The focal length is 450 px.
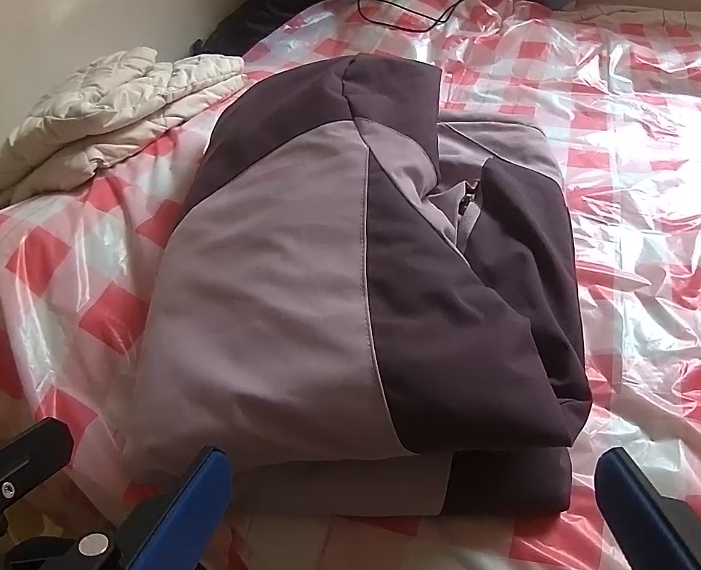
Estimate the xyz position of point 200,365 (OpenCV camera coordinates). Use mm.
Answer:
(-78, 40, 222)

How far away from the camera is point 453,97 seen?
2.169ft

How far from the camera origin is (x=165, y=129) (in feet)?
1.671

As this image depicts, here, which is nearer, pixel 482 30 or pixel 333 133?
pixel 333 133

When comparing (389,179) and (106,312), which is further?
(106,312)

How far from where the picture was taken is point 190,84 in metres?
0.526

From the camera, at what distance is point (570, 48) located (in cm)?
69.8

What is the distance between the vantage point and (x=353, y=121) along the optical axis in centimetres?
28.0

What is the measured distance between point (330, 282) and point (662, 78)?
75.5 centimetres

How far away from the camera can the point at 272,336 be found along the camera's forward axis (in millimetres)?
214

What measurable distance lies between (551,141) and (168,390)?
0.524 metres

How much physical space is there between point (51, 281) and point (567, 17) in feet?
3.486

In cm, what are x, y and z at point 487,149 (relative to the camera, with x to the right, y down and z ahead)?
(11.1, -11.6, 35.4)

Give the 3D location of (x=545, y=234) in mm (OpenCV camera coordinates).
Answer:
(121, -34, 264)

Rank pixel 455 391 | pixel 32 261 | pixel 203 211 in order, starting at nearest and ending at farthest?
1. pixel 455 391
2. pixel 203 211
3. pixel 32 261

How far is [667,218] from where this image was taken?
37.8cm

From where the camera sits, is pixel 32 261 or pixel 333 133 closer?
pixel 333 133

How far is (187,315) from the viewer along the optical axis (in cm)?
24.6

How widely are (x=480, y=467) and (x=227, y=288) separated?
16.8cm

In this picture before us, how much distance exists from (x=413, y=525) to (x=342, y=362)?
11.9cm

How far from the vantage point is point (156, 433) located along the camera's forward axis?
0.713 ft

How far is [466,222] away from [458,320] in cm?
9.0

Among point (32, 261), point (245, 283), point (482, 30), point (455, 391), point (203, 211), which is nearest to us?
point (455, 391)
